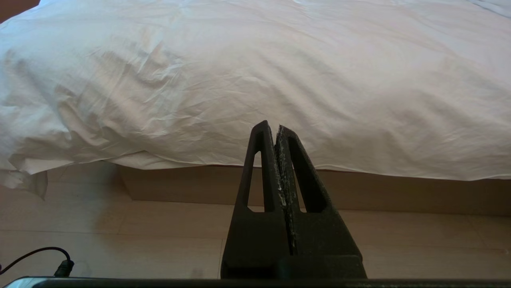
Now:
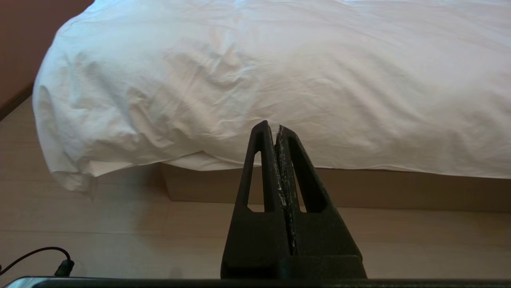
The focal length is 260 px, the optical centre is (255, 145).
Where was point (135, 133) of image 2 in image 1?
[67, 130]
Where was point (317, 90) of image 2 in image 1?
[244, 88]
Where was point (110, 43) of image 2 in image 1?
[40, 40]
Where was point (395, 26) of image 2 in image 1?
[335, 24]
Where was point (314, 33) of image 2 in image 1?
[247, 30]
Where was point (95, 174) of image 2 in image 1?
[30, 172]
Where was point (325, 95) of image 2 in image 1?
[252, 93]
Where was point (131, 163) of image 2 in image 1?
[71, 161]
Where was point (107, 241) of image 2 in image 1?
[63, 240]
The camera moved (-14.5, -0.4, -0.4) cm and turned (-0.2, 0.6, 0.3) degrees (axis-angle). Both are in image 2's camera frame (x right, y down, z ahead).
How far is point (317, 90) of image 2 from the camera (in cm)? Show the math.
In image 1: (244, 88)
Lens distortion: small
With the camera's turn undone = (244, 88) rotated by (0.2, -0.6, -0.3) degrees = (241, 87)
Shift in x = 241 - 317 = -76 px
Pixels from centre = 241 - 255 = -14 px
Depth = (focal length · move right - pixels from centre · move ahead) / shift = (260 · (-14.5) - (-14) · (-0.4)) / (-76) = (-3770 - 5.6) / (-76) = -3775.6 / (-76) = 49.7 cm
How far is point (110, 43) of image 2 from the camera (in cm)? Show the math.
In image 1: (40, 40)
Lens distortion: small
With the camera's turn undone = (40, 40) rotated by (0.2, -0.6, -0.3) degrees = (35, 39)
Shift in x = 35 - 110 = -75 px
Pixels from centre = 35 - 255 = -220 px
Depth = (focal length · move right - pixels from centre · move ahead) / shift = (260 · (-14.5) - (-220) · (-0.4)) / (-75) = (-3770 - 88) / (-75) = -3858 / (-75) = 51.4 cm
